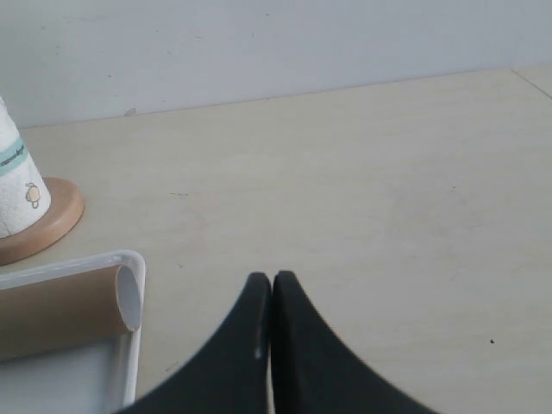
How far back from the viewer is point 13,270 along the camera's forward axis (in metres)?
0.409

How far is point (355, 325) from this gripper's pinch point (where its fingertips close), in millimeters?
213

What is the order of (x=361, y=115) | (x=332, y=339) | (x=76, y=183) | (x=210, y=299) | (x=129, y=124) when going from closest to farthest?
(x=332, y=339), (x=210, y=299), (x=76, y=183), (x=361, y=115), (x=129, y=124)

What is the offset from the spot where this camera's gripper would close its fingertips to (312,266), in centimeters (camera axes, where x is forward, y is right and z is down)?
(24.7, 3.3, 3.5)

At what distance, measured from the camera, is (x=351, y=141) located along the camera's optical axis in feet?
1.766

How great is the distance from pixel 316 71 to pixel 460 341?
0.468m

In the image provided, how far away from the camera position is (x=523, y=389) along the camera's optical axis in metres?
0.261

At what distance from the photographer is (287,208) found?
0.438m

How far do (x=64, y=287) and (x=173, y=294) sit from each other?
87 millimetres

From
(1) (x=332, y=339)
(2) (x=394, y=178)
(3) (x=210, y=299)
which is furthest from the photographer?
(2) (x=394, y=178)

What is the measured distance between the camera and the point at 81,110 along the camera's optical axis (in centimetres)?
68.3

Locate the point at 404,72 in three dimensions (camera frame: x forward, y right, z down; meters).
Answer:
(0.666, 0.201, -0.181)

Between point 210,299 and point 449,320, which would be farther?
point 210,299

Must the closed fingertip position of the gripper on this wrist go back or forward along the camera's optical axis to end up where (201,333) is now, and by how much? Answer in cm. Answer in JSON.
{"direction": "forward", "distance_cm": 20.3}

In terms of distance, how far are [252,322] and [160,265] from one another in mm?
321

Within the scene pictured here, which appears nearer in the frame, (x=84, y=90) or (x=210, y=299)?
(x=210, y=299)

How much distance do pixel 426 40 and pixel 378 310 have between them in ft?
1.536

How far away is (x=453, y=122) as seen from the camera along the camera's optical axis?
545 millimetres

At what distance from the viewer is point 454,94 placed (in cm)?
61.4

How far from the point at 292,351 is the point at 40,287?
0.286 meters

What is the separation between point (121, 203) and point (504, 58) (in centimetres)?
59.6

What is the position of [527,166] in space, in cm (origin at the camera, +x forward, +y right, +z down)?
(44.9, 26.4, -2.3)

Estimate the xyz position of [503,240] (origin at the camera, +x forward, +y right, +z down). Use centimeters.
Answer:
(36.6, 19.5, 4.4)

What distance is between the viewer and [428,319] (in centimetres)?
31.0

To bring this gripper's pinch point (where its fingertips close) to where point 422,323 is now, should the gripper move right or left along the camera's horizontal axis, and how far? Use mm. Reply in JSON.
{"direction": "right", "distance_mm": 107}

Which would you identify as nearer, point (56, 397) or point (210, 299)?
point (56, 397)

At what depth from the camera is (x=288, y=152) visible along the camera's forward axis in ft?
1.747
